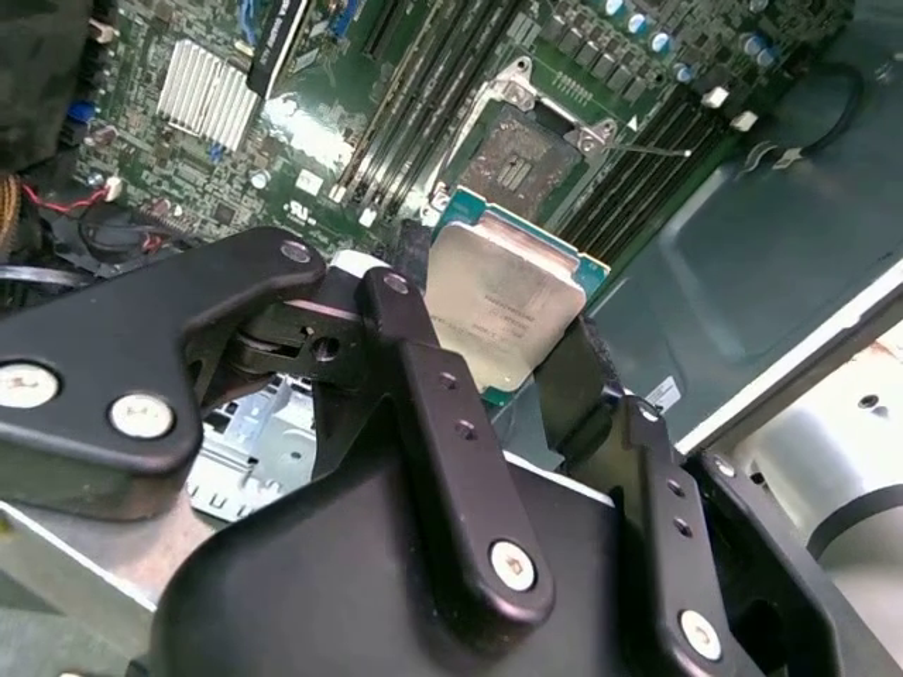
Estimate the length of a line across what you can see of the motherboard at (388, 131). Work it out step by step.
Real span ≈ 35.1 cm
Edges: (89, 131), (748, 131)
Apparent span = 748 − 89 = 659 px
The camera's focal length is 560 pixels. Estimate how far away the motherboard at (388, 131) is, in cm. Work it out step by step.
Distance = focal length × real span / apparent span = 560 × 35.1 / 659 = 29.8 cm
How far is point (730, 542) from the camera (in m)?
0.103
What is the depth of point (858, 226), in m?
0.201
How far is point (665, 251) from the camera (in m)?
0.314
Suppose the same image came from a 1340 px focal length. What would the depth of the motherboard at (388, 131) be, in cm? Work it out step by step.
Distance = focal length × real span / apparent span = 1340 × 35.1 / 659 = 71.4 cm
